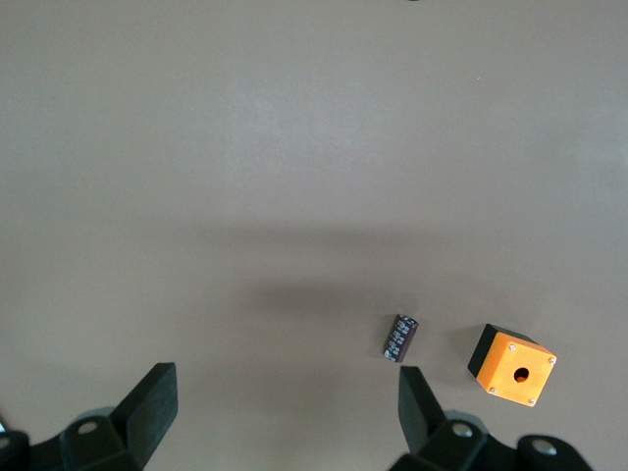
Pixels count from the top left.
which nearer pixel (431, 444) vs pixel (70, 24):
pixel (431, 444)
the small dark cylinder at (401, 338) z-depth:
52 cm
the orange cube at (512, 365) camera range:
50 cm
